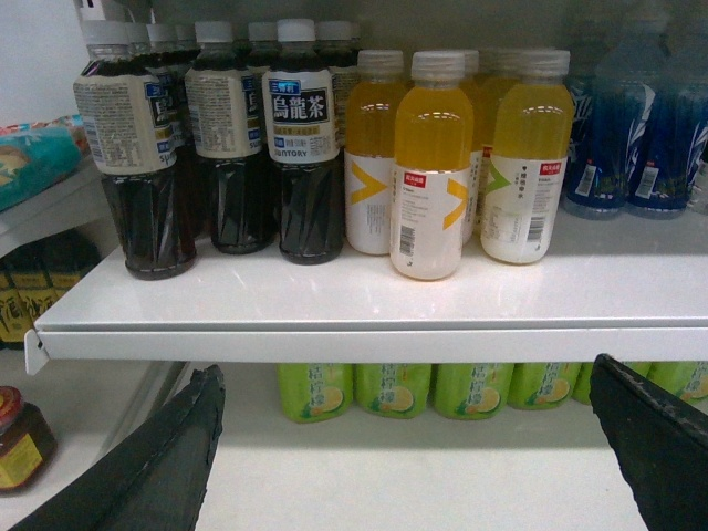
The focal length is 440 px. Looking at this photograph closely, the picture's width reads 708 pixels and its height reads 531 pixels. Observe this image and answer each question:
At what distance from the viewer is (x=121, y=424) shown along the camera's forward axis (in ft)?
1.96

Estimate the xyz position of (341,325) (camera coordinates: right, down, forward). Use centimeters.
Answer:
(-1.7, 4.1, 35.7)

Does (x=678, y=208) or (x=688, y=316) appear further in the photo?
(x=678, y=208)

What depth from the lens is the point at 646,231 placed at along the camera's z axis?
1.660 ft

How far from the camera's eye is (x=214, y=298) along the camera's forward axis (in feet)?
1.26

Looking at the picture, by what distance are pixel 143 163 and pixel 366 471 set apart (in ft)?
1.36

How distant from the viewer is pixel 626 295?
0.39 m

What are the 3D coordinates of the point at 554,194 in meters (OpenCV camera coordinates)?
(0.172, -0.073, 0.393)

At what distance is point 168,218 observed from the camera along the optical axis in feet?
1.27

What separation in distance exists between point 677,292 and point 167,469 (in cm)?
44.7

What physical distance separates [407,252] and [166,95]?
0.24 meters

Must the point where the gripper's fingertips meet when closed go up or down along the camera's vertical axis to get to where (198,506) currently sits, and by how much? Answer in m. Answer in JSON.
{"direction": "down", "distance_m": 0.023}

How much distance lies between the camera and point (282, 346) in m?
0.36

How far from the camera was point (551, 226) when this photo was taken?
16.26 inches

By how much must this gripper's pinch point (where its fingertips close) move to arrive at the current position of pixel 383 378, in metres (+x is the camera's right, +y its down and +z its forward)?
(0.019, 0.111, 0.468)

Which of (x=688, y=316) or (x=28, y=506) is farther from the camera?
(x=28, y=506)

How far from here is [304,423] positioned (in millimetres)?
593

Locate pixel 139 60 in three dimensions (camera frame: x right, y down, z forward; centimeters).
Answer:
(-18.2, -17.7, 35.9)

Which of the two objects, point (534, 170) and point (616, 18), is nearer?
point (534, 170)

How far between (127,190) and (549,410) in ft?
1.91

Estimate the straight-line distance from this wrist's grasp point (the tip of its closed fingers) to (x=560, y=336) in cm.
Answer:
29.4

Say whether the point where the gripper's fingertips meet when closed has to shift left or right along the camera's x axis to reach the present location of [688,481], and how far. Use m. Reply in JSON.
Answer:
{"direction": "right", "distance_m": 0.046}

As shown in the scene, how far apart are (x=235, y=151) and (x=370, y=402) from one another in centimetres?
36.7

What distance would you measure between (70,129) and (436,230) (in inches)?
17.58

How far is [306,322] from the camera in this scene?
357mm

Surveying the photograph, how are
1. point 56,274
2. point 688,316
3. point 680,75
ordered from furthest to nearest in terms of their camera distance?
point 56,274, point 680,75, point 688,316

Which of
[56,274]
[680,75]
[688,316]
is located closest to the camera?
[688,316]
